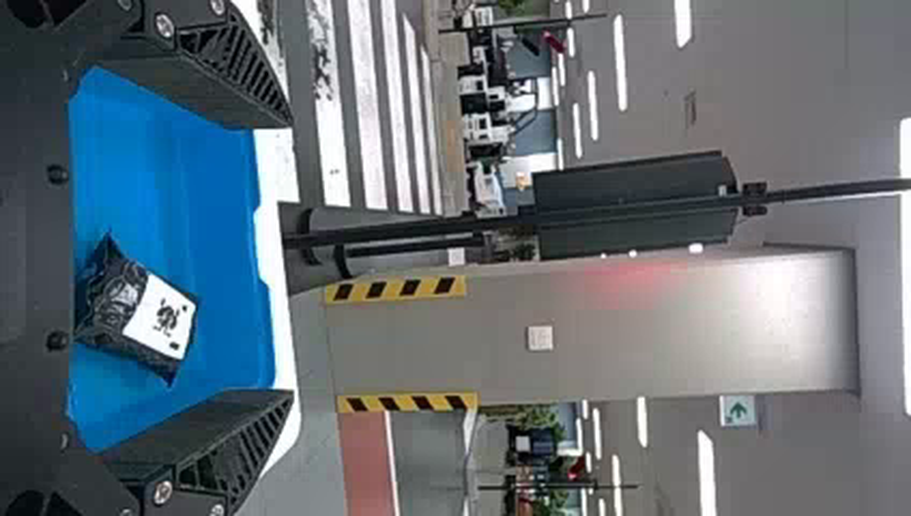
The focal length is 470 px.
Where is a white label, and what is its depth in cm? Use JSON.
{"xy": [160, 327], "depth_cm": 39.7}
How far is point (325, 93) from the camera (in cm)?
277.2
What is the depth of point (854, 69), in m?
2.179
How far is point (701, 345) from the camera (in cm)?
235.7
